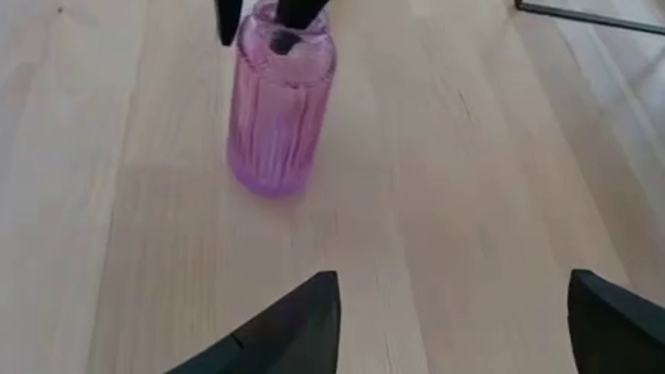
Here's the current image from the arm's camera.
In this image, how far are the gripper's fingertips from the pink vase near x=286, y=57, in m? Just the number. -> 0.146
